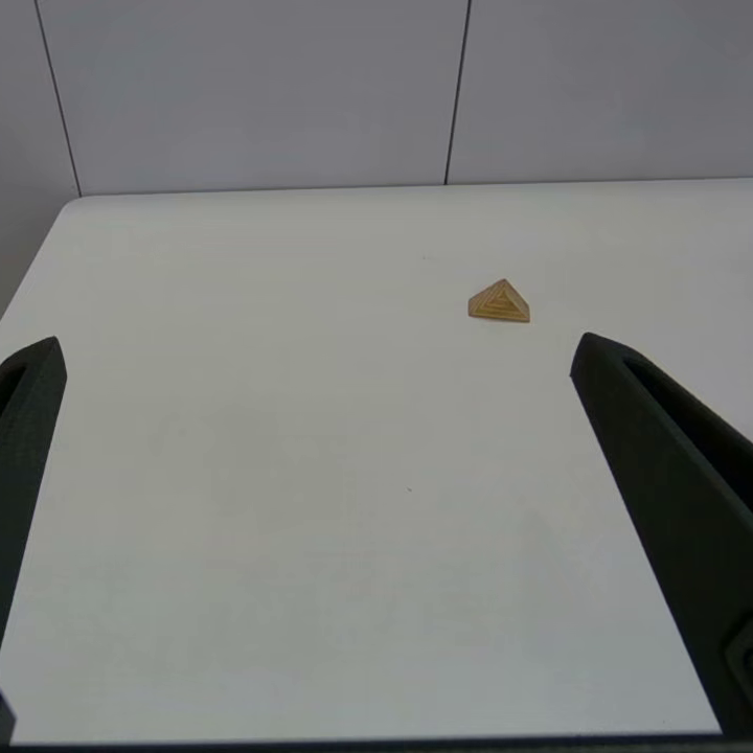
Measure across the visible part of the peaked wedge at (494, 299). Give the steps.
True size: about 4.2 cm
Endpoints: (472, 297), (526, 302)
Apparent size = sqrt((526 - 472)^2 + (302 - 297)^2) = 54 px
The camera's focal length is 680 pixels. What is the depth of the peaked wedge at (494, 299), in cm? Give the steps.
Depth = focal length * true size / apparent size = 680 * 4.2 / 54 = 52.9 cm
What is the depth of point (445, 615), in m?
0.348
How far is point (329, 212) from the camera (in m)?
0.681
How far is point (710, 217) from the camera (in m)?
0.664
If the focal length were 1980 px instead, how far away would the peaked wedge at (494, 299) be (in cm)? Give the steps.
Depth = focal length * true size / apparent size = 1980 * 4.2 / 54 = 154.0 cm
